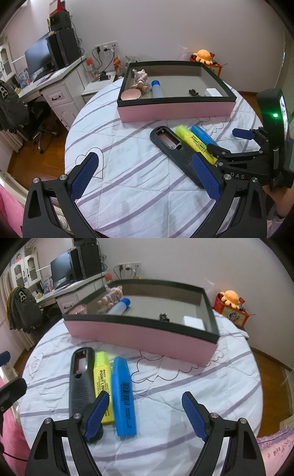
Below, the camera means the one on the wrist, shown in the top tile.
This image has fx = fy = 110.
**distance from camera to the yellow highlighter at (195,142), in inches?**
7 inches

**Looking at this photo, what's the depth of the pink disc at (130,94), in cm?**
23 centimeters

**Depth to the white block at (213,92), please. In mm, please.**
265 millimeters

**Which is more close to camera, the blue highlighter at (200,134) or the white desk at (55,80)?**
the blue highlighter

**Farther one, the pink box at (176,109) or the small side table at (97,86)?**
the small side table

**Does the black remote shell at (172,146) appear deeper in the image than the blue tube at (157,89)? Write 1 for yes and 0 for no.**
0

